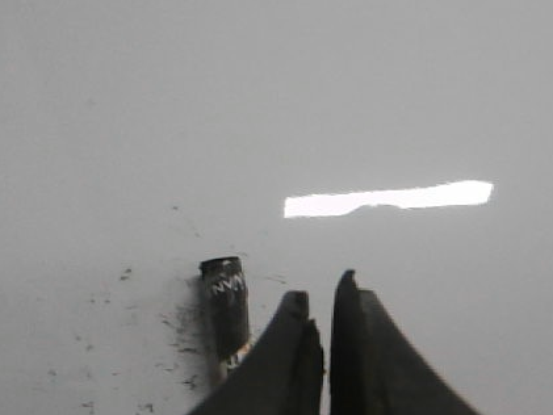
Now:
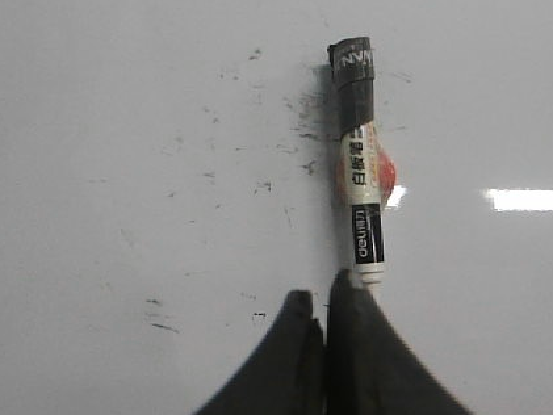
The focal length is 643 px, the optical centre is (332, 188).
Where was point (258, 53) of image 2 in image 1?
[129, 272]
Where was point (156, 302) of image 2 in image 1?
out of view
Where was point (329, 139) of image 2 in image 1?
[208, 351]
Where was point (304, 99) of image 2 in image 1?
[180, 313]
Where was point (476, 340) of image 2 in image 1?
out of view
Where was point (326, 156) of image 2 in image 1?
[207, 369]
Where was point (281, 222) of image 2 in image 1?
out of view
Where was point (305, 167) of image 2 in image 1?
[187, 383]
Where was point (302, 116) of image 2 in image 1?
[180, 331]
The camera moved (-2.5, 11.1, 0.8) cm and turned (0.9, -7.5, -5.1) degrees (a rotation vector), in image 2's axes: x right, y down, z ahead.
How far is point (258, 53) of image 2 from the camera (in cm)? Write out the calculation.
In image 1: (129, 272)
Lens distortion: small
Corrected for the turn = (129, 272) rotated by (-0.9, 7.5, 5.1) degrees = (211, 265)
Disparity in y = 265 − 53 = 212 px
Pixels from centre = 265 − 188 = 77 px
Depth = (focal length × move down − pixels from centre × move ahead) ÷ disparity = (643 × 11.1 − 77 × 0.8) ÷ 212 = (7137.3 − 61.6) ÷ 212 = 7075.7 ÷ 212 = 33.4 cm
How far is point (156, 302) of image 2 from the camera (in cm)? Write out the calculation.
In image 1: out of view, so can't triangulate
Depth ≈ 32.1 cm
